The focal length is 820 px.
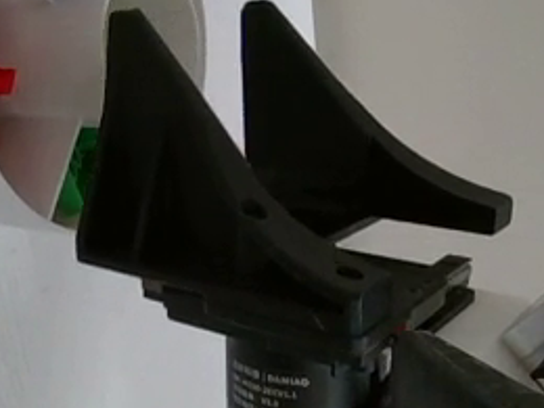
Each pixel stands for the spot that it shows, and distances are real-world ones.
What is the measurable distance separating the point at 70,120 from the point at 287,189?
87mm

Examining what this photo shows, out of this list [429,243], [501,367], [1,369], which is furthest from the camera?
[429,243]

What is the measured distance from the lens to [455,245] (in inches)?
29.35

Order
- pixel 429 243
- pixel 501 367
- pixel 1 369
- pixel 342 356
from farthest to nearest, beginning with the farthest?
pixel 429 243, pixel 1 369, pixel 501 367, pixel 342 356

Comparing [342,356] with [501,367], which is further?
[501,367]

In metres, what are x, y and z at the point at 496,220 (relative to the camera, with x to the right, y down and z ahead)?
(0.074, 0.006, 0.284)

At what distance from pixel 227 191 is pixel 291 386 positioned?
0.067 m

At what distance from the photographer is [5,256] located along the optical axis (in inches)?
15.78

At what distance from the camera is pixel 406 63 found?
709 millimetres

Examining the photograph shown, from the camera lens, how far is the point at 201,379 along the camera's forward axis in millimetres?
578

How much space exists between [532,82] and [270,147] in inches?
15.97

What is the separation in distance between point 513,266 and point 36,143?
52.3 centimetres

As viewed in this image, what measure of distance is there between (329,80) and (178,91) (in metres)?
0.079

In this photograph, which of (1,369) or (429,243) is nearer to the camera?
(1,369)

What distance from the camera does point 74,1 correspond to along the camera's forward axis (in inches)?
11.09

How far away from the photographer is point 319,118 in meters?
0.306

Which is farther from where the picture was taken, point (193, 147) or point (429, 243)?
point (429, 243)

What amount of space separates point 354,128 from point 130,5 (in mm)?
100

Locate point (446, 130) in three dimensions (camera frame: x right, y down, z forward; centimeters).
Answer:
(14.4, -6.0, 71.4)

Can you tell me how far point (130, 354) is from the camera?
501mm

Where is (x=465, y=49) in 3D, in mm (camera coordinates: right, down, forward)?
(151, -122, 681)

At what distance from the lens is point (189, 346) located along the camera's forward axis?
0.560 m

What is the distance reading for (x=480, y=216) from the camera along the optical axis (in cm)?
28.5
